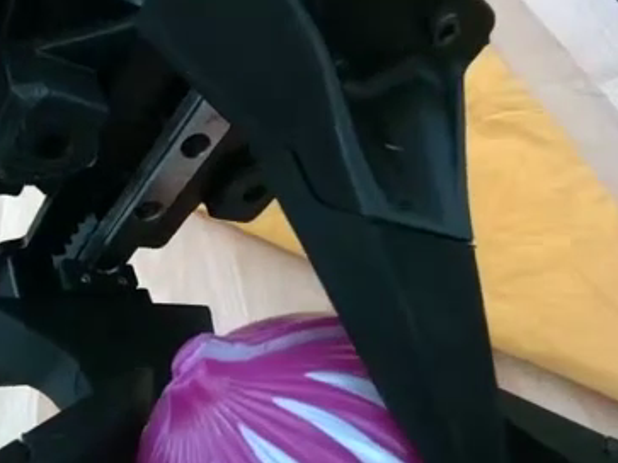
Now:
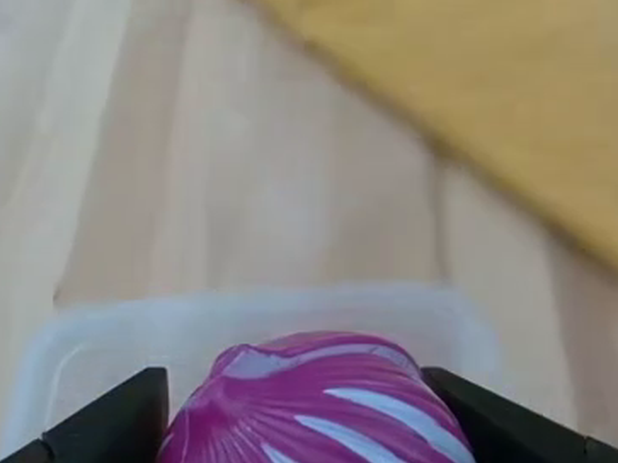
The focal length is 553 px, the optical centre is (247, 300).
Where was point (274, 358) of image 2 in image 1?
moved
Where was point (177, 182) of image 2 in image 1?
hidden
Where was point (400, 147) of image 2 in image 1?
[302, 280]
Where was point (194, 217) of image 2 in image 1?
hidden
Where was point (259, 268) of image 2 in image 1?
hidden
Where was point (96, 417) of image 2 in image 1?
on the gripper
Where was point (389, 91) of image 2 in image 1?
[281, 234]
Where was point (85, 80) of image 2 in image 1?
hidden
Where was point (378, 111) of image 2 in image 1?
[277, 253]
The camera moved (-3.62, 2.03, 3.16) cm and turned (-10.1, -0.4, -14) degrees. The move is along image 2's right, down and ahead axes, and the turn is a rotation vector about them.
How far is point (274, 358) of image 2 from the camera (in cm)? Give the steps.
Match in image 1: it moved, so can't triangulate
Depth by eye ≈ 9.3 cm
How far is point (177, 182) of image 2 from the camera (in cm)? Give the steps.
Match in image 1: hidden, so can't triangulate
Depth by eye ≈ 30.2 cm
